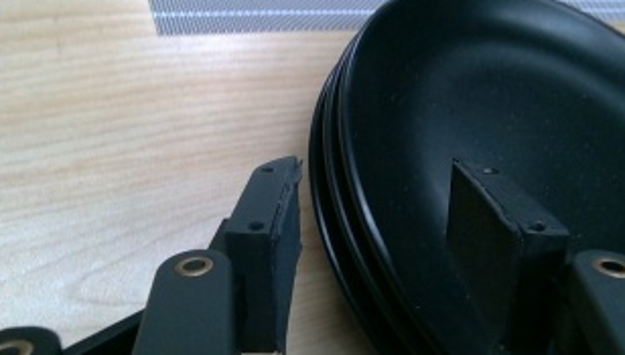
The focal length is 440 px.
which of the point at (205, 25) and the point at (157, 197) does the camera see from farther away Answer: point at (205, 25)
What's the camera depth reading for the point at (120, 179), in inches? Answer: 6.2
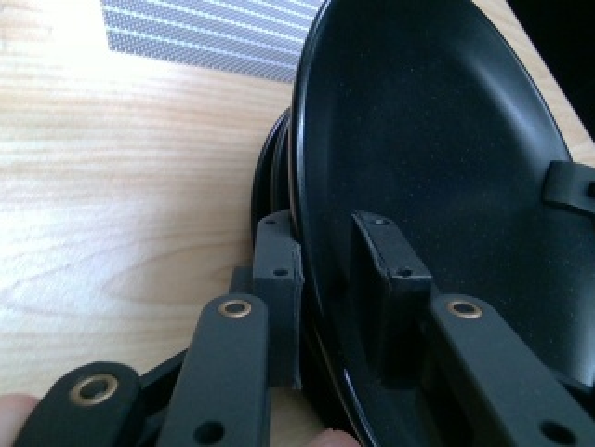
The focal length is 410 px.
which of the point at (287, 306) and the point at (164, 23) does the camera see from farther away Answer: point at (164, 23)
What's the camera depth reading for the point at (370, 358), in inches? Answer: 3.4
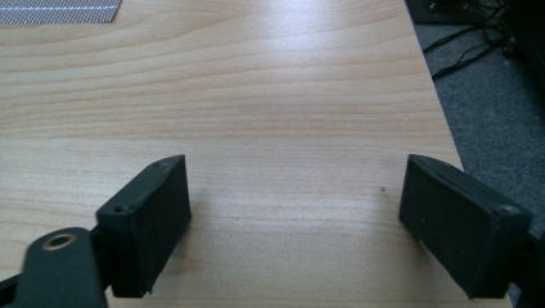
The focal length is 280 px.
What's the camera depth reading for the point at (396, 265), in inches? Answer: 3.7
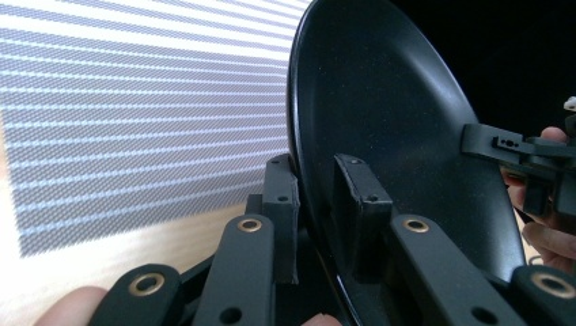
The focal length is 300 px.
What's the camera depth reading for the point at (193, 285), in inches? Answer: 2.6
